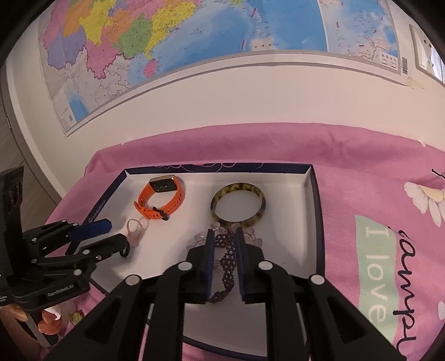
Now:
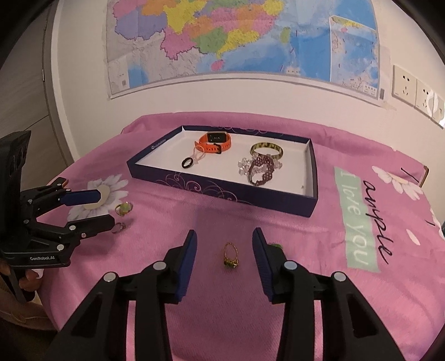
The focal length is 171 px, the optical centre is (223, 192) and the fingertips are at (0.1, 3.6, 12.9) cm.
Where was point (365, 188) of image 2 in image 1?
[402, 256]
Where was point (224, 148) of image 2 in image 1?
[174, 207]
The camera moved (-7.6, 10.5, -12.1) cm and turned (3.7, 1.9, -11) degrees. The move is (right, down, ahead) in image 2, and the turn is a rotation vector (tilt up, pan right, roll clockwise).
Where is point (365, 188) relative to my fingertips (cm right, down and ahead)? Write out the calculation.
Same point in image 1: (402, 256)
Lens distortion: too large to triangulate
Estimated depth: about 20.8 cm
Right of the camera: about 23.4 cm
Down from the camera: about -0.5 cm
From the fingertips = (right, down, depth) - fingertips = (23.4, -0.5, 20.8) - (0.1, 3.6, 12.9) = (23.3, -4.1, 7.9) cm
Between the fingers? no
